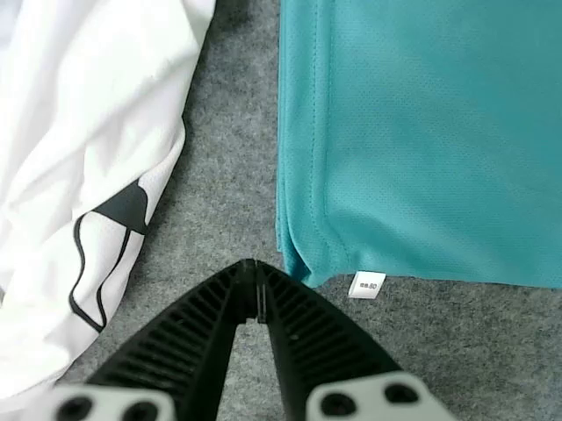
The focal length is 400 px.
- What's the z-distance of the crumpled white shirt at pixel 79,132 from the camera? Give it in centimeters. Use a full sentence.
- The depth of the crumpled white shirt at pixel 79,132 is 14.1 centimeters.
- Okay, the small white sewn-in label at pixel 368,285 versus the spot at 443,90: which one's closer to the camera? Use a full sentence.
- For the small white sewn-in label at pixel 368,285 versus the spot at 443,90, closer to the camera is the spot at 443,90.
- Need the farther of the spot at 471,65 and the spot at 115,77 from the camera. Use a full sentence.
- Looking at the spot at 471,65 and the spot at 115,77, the one further back is the spot at 471,65.
- How far is the spot at 466,346 from me, looking through this camera? Give it in centimeters. Use a full sentence.
- The spot at 466,346 appears at a camera distance of 21.0 centimeters.
- Report the depth value at the spot at 222,113. Give it in centimeters. Use a full sentence.
- The depth of the spot at 222,113 is 17.2 centimeters.
- Find the depth of the spot at 388,326. Give it in centimeters. Use a full sentence.
- Measured from the camera, the spot at 388,326 is 20.7 centimeters away.
- Is the spot at 304,76 less than 10 centimeters out from the lens?
- no
- The crumpled white shirt at pixel 79,132 to the small white sewn-in label at pixel 368,285, how far? Give it in centimeters. Use a full sentence.
- The actual distance between the crumpled white shirt at pixel 79,132 and the small white sewn-in label at pixel 368,285 is close to 14.3 centimeters.
